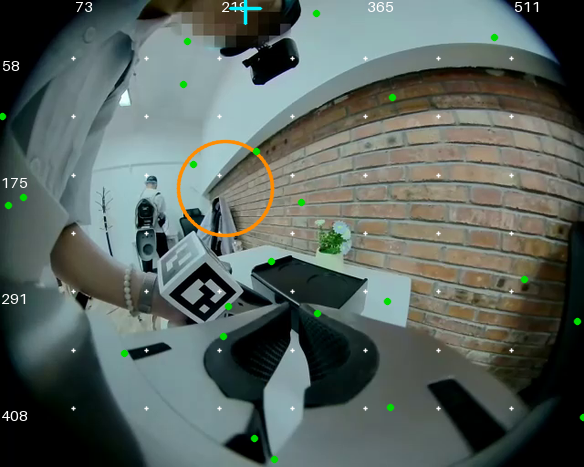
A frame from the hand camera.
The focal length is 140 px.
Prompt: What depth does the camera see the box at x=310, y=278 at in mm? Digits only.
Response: 302

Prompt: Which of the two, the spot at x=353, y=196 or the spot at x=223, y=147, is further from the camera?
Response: spot at x=223, y=147

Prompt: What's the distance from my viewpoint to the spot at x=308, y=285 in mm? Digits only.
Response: 272

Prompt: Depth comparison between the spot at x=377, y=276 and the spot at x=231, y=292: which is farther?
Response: spot at x=377, y=276

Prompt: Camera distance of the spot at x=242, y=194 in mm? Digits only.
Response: 1252

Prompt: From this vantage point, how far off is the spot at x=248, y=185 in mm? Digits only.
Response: 1123

